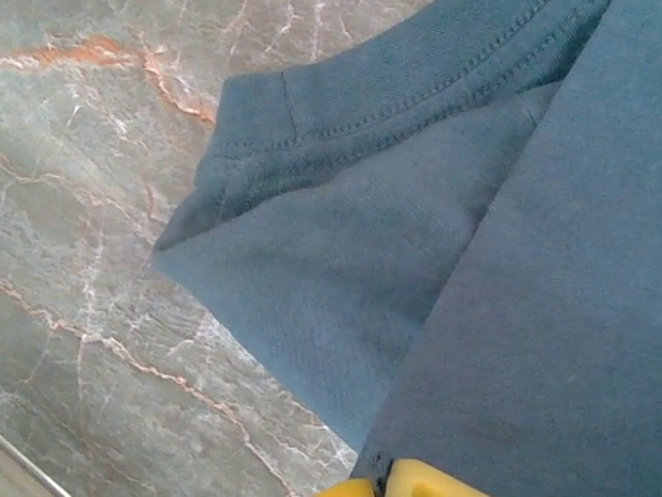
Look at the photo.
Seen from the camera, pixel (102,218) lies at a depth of 6.5 in.
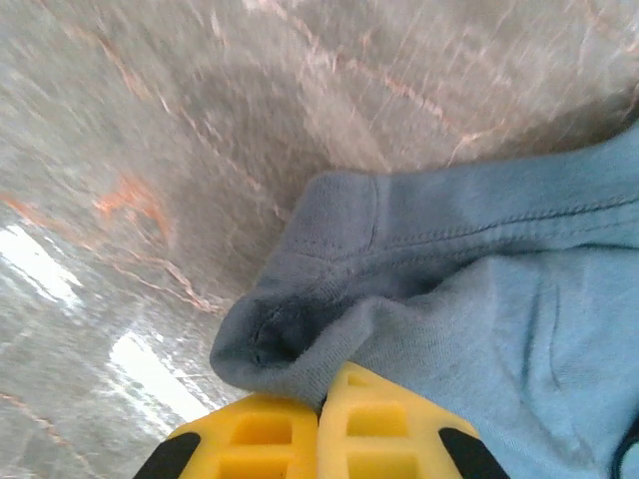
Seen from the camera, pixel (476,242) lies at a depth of 4.2 in.
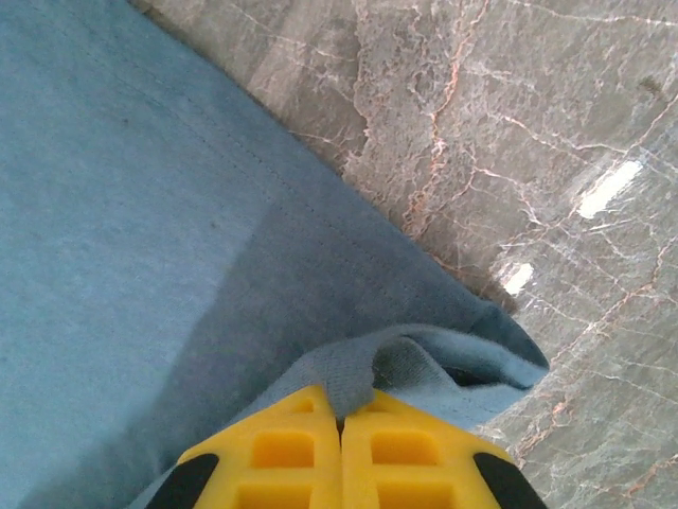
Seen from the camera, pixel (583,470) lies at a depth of 6.2 in.
